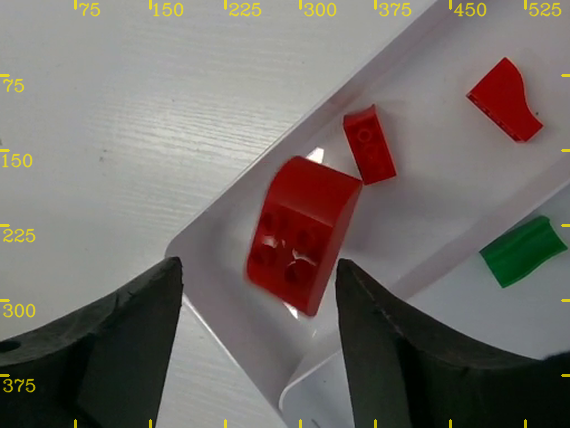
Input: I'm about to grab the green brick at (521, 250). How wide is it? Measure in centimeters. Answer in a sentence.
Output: The width across the green brick at (521, 250) works out to 1.9 cm.
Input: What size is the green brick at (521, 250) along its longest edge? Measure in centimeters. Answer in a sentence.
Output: The estimate for the length of the green brick at (521, 250) is 3.3 cm.
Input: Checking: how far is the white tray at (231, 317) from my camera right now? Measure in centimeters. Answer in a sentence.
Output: The distance between the lens and the white tray at (231, 317) is 23.0 cm.
